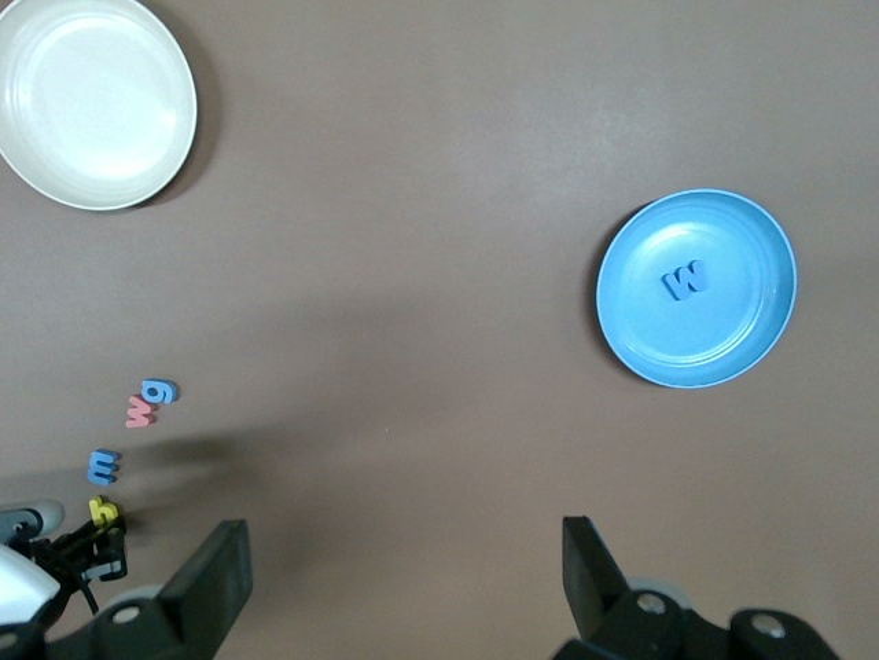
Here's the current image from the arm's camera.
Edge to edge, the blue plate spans 194 millimeters.
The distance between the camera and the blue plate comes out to 530 millimeters.
